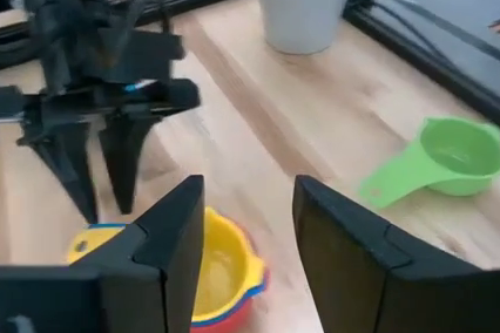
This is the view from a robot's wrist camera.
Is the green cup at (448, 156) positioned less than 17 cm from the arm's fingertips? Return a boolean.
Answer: false
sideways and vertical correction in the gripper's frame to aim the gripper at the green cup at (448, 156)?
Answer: right: 21.6 cm and down: 9.9 cm
